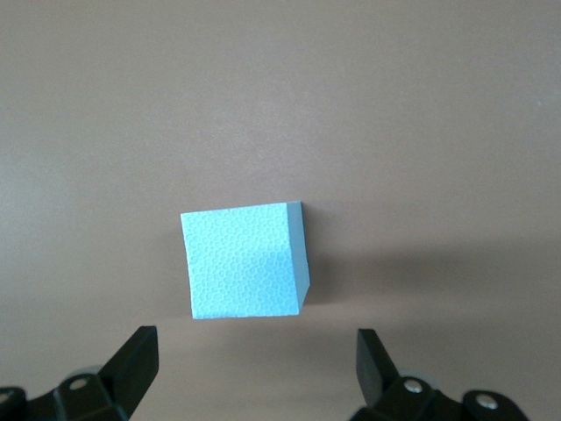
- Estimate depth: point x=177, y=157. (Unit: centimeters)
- 24.9 centimeters
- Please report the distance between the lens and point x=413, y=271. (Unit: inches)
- 8.9 inches
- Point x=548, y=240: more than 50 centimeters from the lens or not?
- no
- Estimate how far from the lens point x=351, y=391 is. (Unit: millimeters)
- 235 millimeters
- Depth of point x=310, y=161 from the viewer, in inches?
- 9.2 inches
